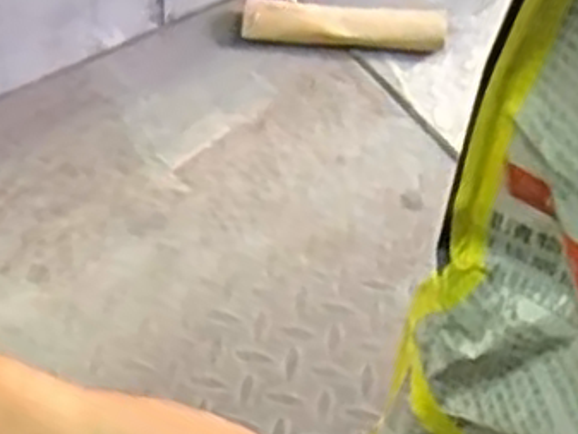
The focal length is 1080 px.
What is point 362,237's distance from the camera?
0.915m

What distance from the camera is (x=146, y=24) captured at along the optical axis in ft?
3.346

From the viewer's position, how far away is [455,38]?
1.017 m

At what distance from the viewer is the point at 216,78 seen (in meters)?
1.006

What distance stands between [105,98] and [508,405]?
718 mm

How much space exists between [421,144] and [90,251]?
1.020 ft

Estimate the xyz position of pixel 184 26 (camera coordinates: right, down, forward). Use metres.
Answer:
(-0.100, -0.182, 1.029)

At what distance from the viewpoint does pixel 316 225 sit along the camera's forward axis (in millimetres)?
910

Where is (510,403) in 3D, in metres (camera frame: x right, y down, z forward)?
(0.064, 0.054, 0.313)

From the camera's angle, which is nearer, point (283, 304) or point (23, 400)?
point (23, 400)

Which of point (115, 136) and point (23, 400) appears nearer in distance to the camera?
point (23, 400)

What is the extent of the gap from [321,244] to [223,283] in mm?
92

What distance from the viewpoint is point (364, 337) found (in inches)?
33.44

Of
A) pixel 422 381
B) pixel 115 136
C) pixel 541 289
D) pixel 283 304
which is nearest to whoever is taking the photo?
pixel 541 289

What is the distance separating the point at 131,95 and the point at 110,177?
0.307ft

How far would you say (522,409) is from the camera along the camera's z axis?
0.310 meters

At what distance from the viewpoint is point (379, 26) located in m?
1.016

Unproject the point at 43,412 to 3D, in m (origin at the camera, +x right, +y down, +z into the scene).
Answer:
(-0.076, 0.061, 0.333)

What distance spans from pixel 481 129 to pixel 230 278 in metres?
0.611

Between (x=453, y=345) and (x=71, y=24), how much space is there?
2.391 ft

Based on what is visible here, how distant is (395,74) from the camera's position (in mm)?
1006

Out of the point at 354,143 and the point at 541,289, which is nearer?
the point at 541,289

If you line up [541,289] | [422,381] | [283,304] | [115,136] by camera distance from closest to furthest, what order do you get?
[541,289] < [422,381] < [283,304] < [115,136]
